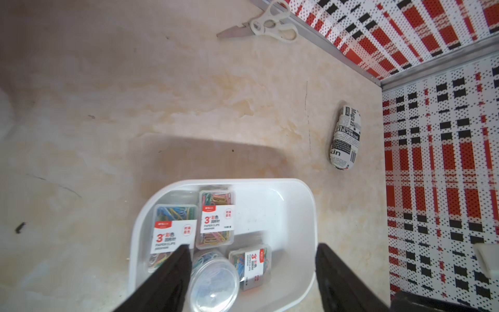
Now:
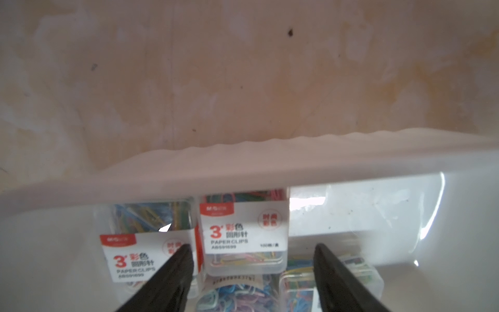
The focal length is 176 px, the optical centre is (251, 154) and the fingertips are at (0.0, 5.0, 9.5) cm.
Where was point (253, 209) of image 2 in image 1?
[222, 208]
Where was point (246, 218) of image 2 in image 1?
[219, 213]
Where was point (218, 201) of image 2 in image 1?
[209, 205]
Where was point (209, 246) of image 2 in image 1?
[203, 228]
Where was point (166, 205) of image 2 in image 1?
[187, 208]
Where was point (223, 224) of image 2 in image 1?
[210, 216]
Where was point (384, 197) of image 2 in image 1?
[267, 213]
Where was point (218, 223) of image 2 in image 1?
[208, 215]
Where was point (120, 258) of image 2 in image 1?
[160, 236]
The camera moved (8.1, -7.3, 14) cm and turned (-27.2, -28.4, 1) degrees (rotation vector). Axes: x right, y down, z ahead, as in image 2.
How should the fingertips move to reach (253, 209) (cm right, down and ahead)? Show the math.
In image 1: (222, 208)
Lens distortion: small
With the camera's turn undone = (222, 208) rotated by (27.2, 28.4, -1) degrees = (313, 121)
Disparity in y = 121 - 209 = -88 px
Pixels from centre = 121 - 154 = -33 px
Depth = (focal length * move down - pixels from centre * move ahead) / disparity = (176 * (-7.3) - (-33) * 14) / (-88) = (-1284.8 - (-462)) / (-88) = -822.8 / (-88) = 9.3 cm
Right of the camera: about 0.1 cm
Down from the camera: about 2.7 cm
From the fingertips = (right, down, depth) - fingertips = (0.1, 2.7, 9.3) - (0.0, 5.0, 9.5) = (0.1, -2.3, -0.2) cm
Between the fingers? no
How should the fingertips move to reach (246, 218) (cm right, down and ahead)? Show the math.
In image 1: (219, 213)
Lens distortion: small
With the camera's turn undone = (219, 213) rotated by (27.2, 28.4, -1) degrees = (310, 126)
Disparity in y = 126 - 218 = -92 px
Pixels from centre = 126 - 154 = -28 px
Depth = (focal length * move down - pixels from centre * move ahead) / disparity = (176 * (-7.3) - (-28) * 14) / (-92) = (-1284.8 - (-392)) / (-92) = -892.8 / (-92) = 9.7 cm
Right of the camera: about -0.3 cm
Down from the camera: about 3.3 cm
From the fingertips = (right, down, depth) - fingertips = (-0.3, 3.3, 9.7) - (0.0, 5.0, 9.5) = (-0.3, -1.7, 0.2) cm
Between the fingers? maybe
